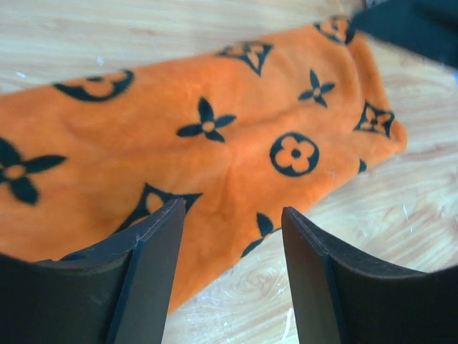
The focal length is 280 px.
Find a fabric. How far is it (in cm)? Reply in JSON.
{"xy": [250, 129], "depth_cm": 28.2}
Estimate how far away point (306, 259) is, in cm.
9.6
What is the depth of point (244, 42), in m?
0.343
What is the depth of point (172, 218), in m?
0.123
